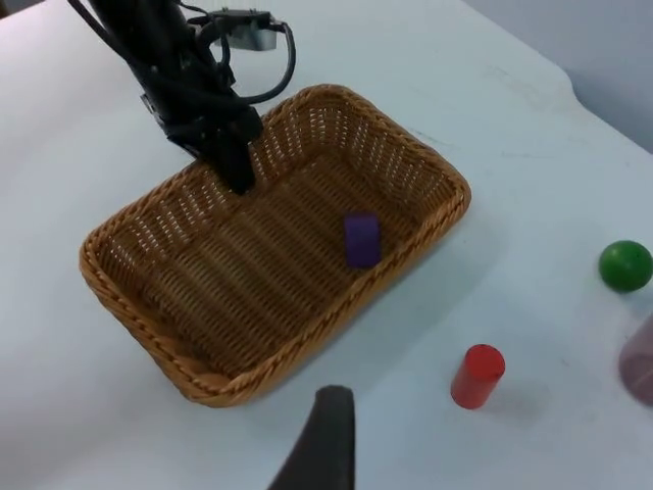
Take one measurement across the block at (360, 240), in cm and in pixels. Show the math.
True size: about 3.3 cm
Opposite edges: (343, 241), (381, 239)
Apparent size = sqrt((381 - 343)^2 + (241 - 239)^2) = 38 px
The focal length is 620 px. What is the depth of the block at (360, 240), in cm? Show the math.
Distance = focal length * true size / apparent size = 620 * 3.3 / 38 = 53.8 cm
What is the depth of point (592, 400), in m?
0.499
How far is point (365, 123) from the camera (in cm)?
58.6
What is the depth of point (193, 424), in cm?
48.5
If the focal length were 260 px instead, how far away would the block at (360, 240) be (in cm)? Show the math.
Distance = focal length * true size / apparent size = 260 * 3.3 / 38 = 22.6 cm
